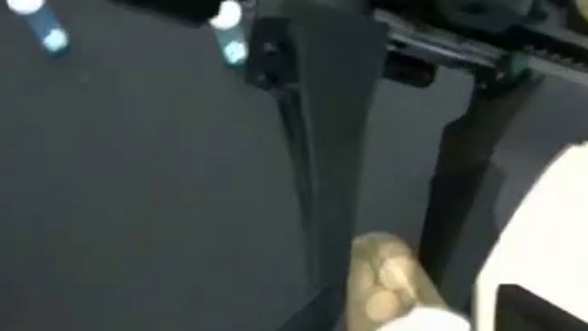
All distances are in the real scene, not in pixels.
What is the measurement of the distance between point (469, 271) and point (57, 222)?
432 mm

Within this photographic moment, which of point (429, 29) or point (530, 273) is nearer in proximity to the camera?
point (429, 29)

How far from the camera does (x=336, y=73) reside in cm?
12.8

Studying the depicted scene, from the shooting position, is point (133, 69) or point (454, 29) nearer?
point (454, 29)

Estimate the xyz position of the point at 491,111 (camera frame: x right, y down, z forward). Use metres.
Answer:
(0.056, -0.015, 0.149)

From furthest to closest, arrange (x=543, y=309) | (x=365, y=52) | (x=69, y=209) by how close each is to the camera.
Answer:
(x=69, y=209), (x=365, y=52), (x=543, y=309)

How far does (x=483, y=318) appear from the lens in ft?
0.933

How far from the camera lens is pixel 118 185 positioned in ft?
1.650

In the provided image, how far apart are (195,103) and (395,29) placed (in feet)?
1.323

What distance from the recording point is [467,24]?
136 mm

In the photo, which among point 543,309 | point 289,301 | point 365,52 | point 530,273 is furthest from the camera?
point 289,301

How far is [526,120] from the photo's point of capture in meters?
0.136

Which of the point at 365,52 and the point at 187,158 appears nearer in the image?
the point at 365,52

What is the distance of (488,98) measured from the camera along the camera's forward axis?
0.154 meters

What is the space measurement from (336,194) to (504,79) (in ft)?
0.203

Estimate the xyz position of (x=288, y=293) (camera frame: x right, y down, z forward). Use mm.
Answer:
(-4, 106, 448)

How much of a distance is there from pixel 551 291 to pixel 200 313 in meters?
0.276

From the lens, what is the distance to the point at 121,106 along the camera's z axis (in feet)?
1.774

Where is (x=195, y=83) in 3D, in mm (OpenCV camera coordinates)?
(-92, -78, 548)

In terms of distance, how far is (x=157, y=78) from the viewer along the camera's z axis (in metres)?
0.552

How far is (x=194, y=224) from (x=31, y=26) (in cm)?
23.9

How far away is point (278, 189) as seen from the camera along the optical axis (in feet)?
1.612

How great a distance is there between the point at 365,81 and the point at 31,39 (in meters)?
0.537
